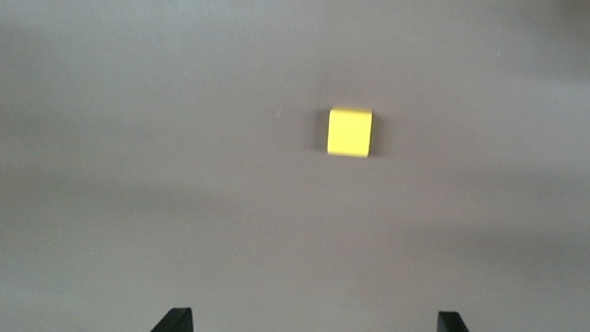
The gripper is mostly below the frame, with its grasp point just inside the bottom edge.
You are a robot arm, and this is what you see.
Query: Which way is the yellow block from the fingertips, left or right, and how far? Reply in plain English.
Result: With respect to the gripper tips, the lateral displacement of the yellow block is 1.8 centimeters right.
Query: how far forward along the gripper's pointing direction is the yellow block relative to the finger tips
Reply in plain English.
Result: The gripper's remaining advance to be level with the yellow block is 34.5 centimeters.
